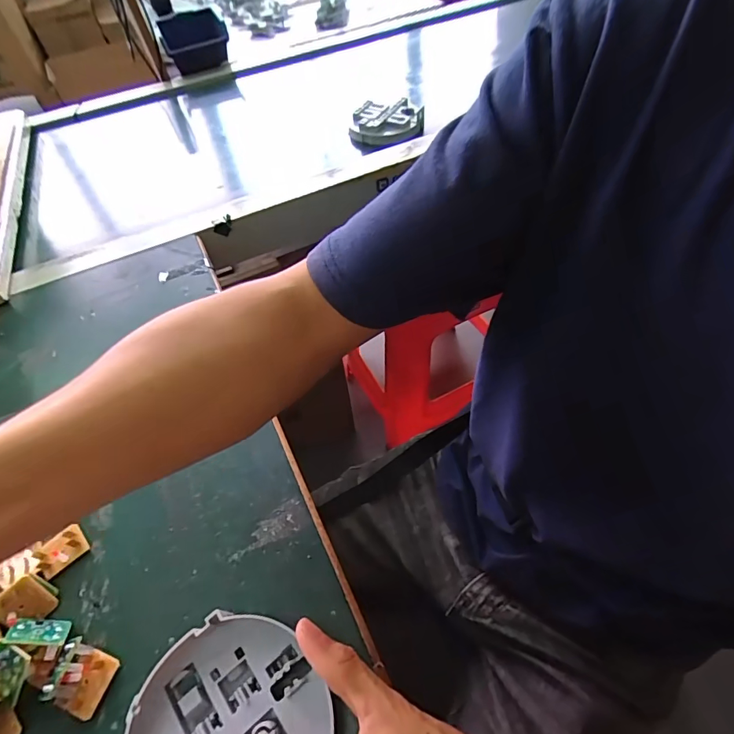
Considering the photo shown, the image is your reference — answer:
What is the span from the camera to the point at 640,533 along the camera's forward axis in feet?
1.019

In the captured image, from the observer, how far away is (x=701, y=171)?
0.591 ft

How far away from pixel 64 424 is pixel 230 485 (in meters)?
0.166

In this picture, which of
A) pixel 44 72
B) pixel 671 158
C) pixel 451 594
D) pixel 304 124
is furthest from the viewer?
pixel 44 72

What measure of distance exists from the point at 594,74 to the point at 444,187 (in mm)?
75

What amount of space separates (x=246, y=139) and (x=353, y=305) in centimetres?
90.6

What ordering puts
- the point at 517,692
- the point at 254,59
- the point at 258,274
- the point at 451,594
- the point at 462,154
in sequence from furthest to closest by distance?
1. the point at 254,59
2. the point at 258,274
3. the point at 451,594
4. the point at 517,692
5. the point at 462,154

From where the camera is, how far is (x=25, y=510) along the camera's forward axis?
163 mm

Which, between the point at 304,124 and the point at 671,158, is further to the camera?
the point at 304,124

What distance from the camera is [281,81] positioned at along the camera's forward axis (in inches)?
34.03

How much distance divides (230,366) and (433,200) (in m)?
0.134

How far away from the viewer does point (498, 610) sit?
1.418ft

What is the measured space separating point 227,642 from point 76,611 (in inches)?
4.37

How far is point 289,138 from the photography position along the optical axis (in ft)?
3.471

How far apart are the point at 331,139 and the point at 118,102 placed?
1.765ft

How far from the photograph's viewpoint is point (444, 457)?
1.694ft

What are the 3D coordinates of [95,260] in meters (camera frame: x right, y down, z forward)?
(-0.312, -0.122, 0.503)

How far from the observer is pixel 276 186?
120.2cm

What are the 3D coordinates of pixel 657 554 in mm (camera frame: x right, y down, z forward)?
(204, 132, 308)

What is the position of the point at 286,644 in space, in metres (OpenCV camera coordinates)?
(-0.046, 0.158, 0.250)

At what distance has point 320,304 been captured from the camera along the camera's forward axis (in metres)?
0.261

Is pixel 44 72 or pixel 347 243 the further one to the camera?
pixel 44 72

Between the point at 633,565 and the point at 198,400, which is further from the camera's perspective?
the point at 633,565
